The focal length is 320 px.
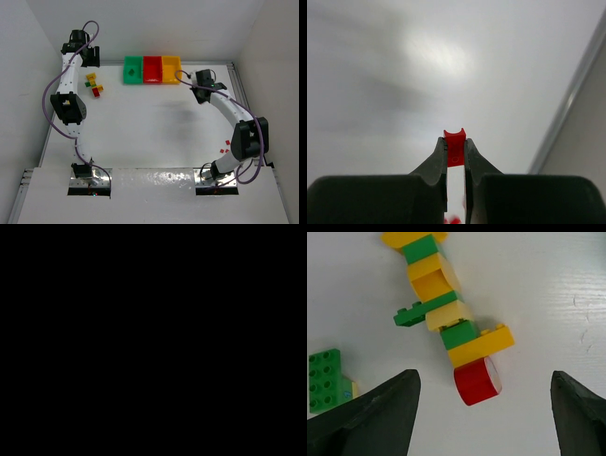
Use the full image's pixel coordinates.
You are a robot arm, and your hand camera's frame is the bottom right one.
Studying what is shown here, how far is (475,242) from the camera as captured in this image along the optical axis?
0.329 m

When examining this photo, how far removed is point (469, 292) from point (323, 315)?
164 millimetres

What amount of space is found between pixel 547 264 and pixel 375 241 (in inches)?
7.14

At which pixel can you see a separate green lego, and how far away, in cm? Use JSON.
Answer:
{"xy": [324, 379], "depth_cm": 34.7}

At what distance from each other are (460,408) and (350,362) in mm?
135

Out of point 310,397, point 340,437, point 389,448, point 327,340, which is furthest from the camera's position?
point 327,340

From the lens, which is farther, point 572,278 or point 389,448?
point 572,278

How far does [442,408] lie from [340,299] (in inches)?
6.51

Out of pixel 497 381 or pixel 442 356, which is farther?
pixel 442 356

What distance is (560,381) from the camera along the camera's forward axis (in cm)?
12.8

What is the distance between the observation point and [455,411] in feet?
1.218

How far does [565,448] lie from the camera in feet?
0.386

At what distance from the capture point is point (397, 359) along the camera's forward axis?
0.368 metres

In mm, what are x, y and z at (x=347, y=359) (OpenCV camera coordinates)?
(-122, 17, 375)

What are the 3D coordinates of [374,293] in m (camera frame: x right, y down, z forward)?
(-0.087, -0.055, 0.355)

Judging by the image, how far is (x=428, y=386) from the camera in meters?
0.369

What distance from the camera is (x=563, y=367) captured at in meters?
0.343

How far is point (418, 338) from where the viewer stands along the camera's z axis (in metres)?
0.359
